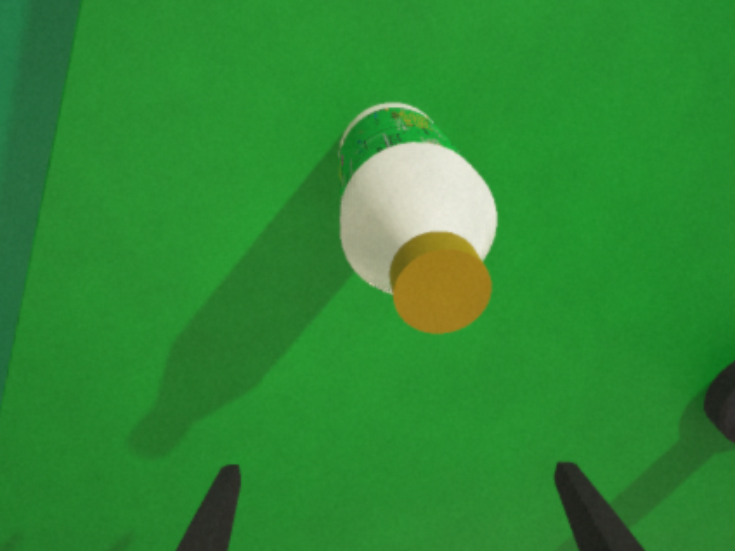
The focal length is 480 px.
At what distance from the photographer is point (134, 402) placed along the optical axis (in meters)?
0.36

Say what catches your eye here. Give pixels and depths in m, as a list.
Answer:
- bottle (415, 217): 0.158 m

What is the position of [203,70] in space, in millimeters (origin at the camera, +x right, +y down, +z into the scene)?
(-89, -111, 252)

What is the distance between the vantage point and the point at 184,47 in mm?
246

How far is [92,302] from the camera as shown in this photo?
12.53 inches

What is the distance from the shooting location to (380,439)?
15.62 inches

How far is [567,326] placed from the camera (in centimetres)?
35.1

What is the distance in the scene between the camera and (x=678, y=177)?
299mm

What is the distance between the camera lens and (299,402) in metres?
0.37

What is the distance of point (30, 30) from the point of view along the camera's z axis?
75.1cm
